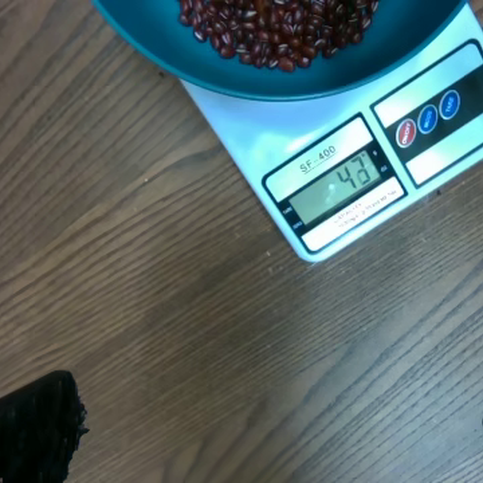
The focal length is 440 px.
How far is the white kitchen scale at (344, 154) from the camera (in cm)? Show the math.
Real span ≈ 15.2 cm
Opposite edges: (246, 177), (480, 28)
Span in pixels = √((480 − 246)² + (177 − 28)²) = 277 px
Depth = focal length × real span / span in pixels = 440 × 15.2 / 277 = 24.1 cm
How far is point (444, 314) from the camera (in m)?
0.287
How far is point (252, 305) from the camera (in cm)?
28.4
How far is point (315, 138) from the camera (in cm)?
24.4
